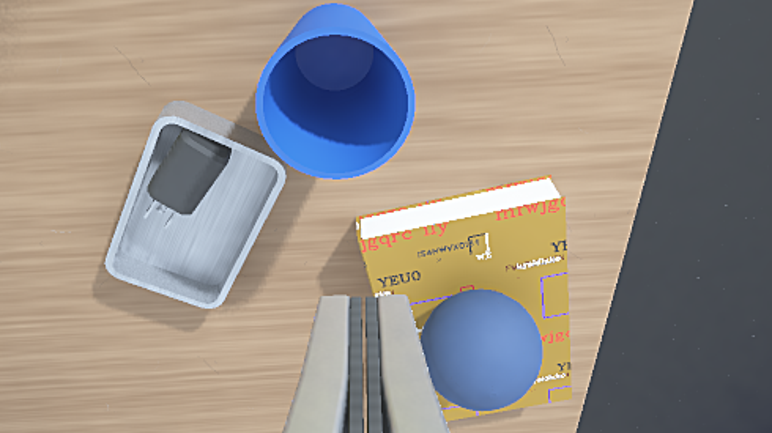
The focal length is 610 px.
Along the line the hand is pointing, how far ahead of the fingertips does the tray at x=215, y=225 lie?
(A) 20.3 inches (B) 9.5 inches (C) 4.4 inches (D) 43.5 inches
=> B
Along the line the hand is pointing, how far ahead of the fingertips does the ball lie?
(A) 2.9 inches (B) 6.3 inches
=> B
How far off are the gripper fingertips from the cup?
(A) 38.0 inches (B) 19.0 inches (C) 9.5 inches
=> C
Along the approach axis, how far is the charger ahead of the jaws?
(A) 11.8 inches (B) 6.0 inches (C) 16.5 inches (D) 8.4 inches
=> D
